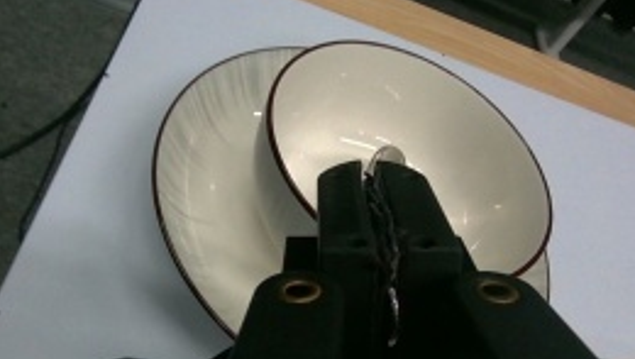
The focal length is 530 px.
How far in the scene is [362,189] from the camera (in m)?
0.110

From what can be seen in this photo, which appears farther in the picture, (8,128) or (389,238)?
(8,128)

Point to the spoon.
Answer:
(389,157)

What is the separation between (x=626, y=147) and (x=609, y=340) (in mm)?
190

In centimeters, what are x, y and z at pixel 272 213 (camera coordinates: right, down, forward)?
(-1.5, 1.1, 17.5)

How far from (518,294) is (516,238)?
13.3 cm

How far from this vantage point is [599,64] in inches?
76.84

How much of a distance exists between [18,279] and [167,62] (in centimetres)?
13.6

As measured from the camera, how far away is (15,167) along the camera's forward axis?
0.915 metres

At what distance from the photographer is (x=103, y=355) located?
0.578 ft

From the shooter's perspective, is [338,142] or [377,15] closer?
[338,142]

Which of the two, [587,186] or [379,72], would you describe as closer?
[379,72]

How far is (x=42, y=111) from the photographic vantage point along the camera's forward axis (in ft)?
3.292

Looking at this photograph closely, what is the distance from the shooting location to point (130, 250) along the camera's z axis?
0.678ft

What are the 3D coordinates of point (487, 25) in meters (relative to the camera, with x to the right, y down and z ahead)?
(0.572, -0.519, 1.798)

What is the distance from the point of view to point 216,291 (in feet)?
0.592

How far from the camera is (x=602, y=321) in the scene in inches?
10.92

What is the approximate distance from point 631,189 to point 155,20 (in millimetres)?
332
